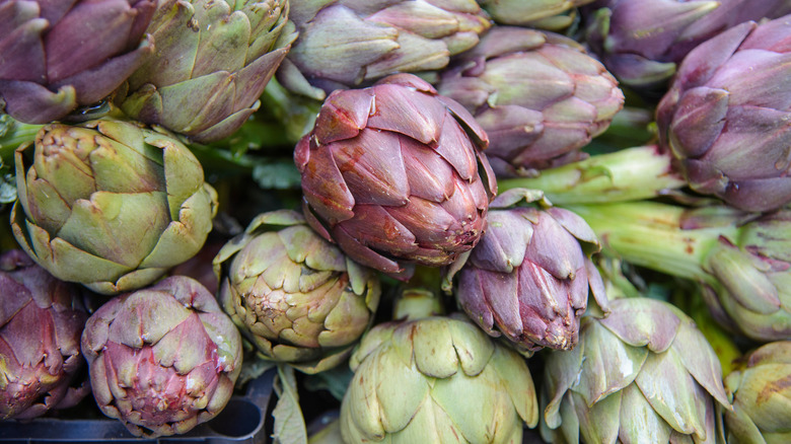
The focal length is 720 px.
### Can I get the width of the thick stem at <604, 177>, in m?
0.024

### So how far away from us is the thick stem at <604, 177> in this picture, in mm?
371

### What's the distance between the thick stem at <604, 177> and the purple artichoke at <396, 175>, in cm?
13.5

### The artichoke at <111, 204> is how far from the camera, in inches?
11.3

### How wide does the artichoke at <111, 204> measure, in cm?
7.9

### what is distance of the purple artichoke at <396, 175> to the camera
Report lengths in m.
0.290

